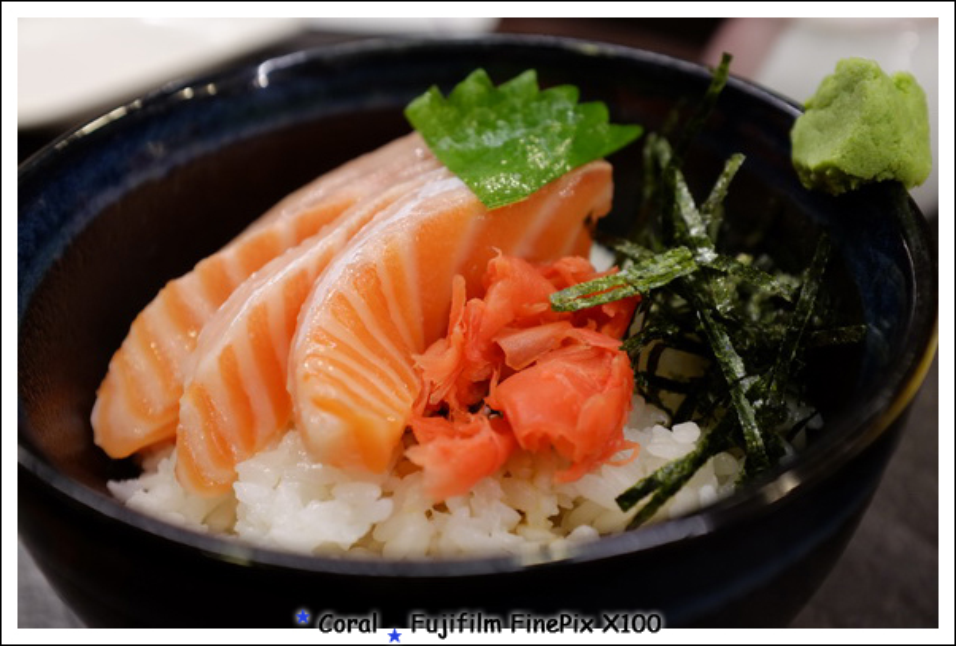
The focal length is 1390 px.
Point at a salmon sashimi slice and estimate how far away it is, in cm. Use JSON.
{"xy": [212, 283], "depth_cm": 23.0}
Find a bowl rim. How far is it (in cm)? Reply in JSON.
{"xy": [609, 543], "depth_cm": 17.2}
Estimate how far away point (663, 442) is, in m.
0.208
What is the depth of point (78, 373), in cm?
23.0
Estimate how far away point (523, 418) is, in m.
0.198
